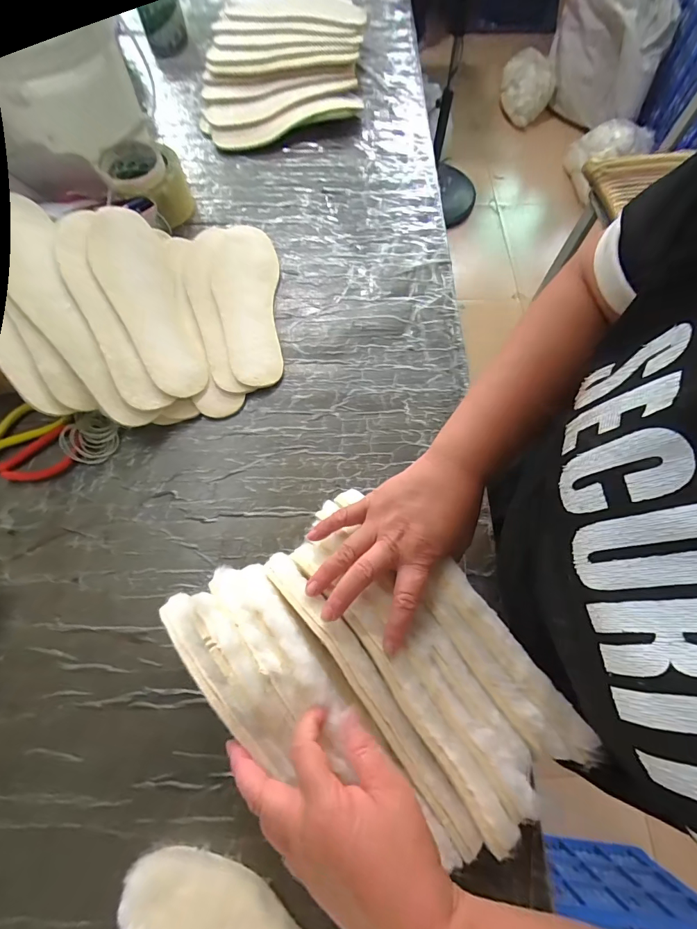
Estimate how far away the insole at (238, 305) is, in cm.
54.8
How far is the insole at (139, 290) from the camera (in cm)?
49.8
